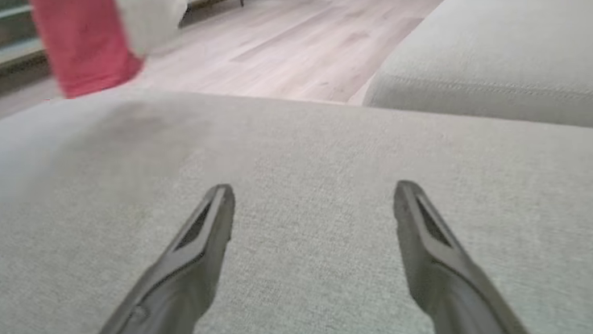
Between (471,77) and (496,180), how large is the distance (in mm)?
331

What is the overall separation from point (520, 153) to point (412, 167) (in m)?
0.087

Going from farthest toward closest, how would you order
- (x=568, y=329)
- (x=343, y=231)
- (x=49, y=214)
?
(x=49, y=214), (x=343, y=231), (x=568, y=329)

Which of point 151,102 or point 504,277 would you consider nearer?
point 504,277

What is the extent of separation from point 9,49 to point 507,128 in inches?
87.03

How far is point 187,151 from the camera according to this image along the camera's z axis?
0.346 m

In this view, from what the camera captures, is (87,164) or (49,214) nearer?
(49,214)

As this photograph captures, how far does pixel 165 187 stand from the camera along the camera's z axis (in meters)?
0.300

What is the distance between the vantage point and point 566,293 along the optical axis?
0.592ft

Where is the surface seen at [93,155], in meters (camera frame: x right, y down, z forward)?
(-0.184, -0.011, 0.365)

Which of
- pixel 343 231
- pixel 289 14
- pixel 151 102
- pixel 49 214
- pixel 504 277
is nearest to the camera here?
pixel 504 277

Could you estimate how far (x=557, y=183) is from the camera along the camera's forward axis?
25.2 cm

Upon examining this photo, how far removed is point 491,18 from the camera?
68.6 cm

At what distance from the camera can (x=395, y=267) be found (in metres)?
0.205

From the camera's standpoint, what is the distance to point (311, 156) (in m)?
0.313

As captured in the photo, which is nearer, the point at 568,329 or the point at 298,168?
the point at 568,329

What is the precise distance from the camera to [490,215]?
0.230 meters

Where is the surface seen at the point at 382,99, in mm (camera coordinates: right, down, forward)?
(132, -103, 606)

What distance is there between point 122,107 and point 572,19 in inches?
27.43

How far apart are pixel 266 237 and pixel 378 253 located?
67mm

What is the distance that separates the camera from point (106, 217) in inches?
10.97

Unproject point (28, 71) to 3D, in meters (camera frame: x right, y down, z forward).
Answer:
(-1.437, -0.513, 2.142)

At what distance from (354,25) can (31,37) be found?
1.687 meters
